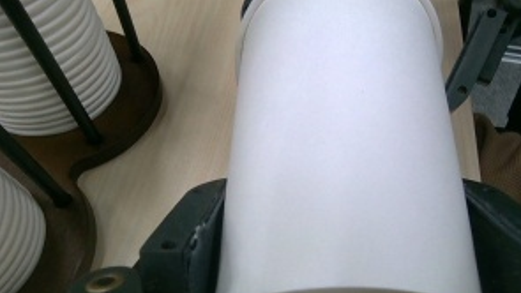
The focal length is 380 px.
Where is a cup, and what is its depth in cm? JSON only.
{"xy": [345, 173], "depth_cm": 6.5}
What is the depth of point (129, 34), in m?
0.222
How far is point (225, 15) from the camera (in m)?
0.285
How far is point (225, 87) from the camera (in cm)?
24.8
